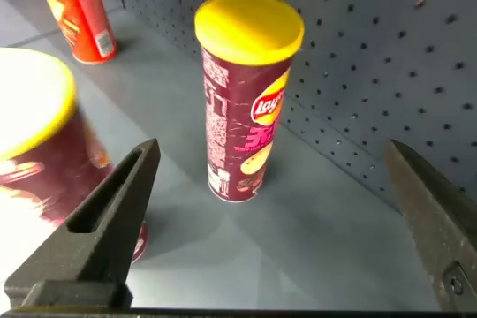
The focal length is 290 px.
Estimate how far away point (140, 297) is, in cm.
27.2
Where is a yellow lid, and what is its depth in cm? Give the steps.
Location: (249, 30)
Endpoints: (195, 32), (303, 32)
Size in pixels = 303 − 195 = 108 px
Actual size ≈ 6.6 cm
Distance from the camera = focal length × actual size / size in pixels = 290 × 6.6 / 108 = 17.7 cm
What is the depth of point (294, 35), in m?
0.177
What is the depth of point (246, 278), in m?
0.292
